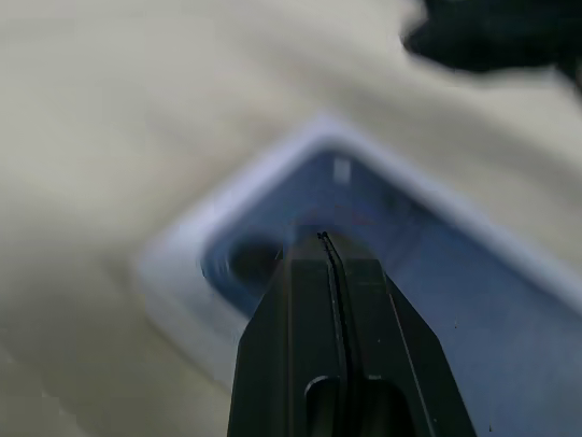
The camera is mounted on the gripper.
camera range to pixel (x=384, y=297): 7 cm
viewer distance to pixel (x=325, y=188): 15 cm
nearest to cam (pixel (x=62, y=420)|pixel (x=444, y=364)): Pixel (x=444, y=364)
line length pixel (x=502, y=50) to pixel (x=386, y=300): 10 cm
pixel (x=321, y=269) camera depth: 7 cm
range to pixel (x=502, y=50): 13 cm
